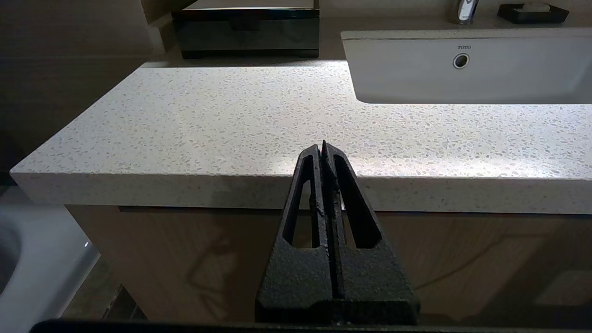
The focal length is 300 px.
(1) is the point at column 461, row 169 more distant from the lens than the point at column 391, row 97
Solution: no
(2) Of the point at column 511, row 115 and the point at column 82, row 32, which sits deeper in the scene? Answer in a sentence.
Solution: The point at column 82, row 32, it's more distant.
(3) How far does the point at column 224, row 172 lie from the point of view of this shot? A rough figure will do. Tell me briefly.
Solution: Roughly 26 cm.
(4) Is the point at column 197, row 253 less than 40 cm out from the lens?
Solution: yes
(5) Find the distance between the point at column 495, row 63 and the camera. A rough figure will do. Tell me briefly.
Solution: Around 59 cm.
